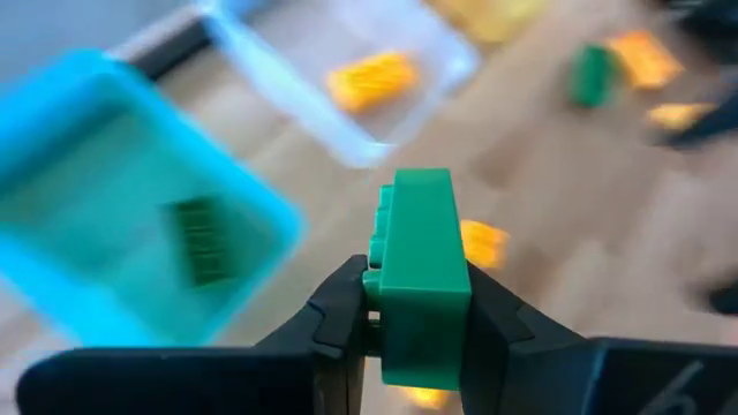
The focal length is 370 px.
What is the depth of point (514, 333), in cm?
6.4
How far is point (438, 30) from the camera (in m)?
0.308
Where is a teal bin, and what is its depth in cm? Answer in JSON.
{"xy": [108, 160], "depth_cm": 27.8}
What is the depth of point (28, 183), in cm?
26.1
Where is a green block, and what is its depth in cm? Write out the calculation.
Location: (419, 288)
Edge pixels: (364, 279), (467, 279)
Span in the image = 467 - 364 = 103 px
Real span ≈ 2.3 cm
Depth = focal length * real span / span in the image = 370 * 2.3 / 103 = 8.3 cm
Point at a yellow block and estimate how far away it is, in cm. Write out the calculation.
Location: (367, 82)
Edge pixels: (332, 97), (411, 64)
Span in the image = sqrt((411 - 332)^2 + (97 - 64)^2) = 86 px
Real span ≈ 7.6 cm
Depth = focal length * real span / span in the image = 370 * 7.6 / 86 = 32.7 cm
